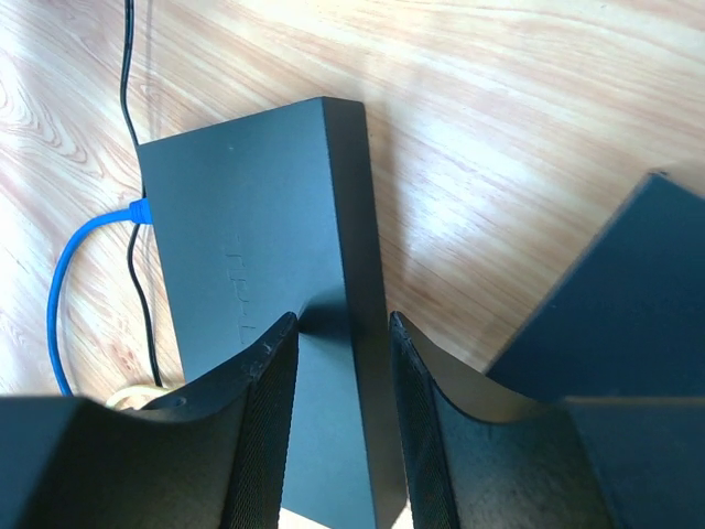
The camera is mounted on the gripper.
[request] Compare the spot at pixel (422, 395) with the blue plug seen at (140, 212): which one is closer to the camera? Format: JSON
[reply] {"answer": "spot at pixel (422, 395)"}
[request] Depth of the spot at pixel (546, 374) from the viewer (mm)? Format: JSON
[reply] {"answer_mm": 110}
[request] From the camera, how far is the spot at pixel (443, 18) (mm)? Format: JSON
[reply] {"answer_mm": 126}
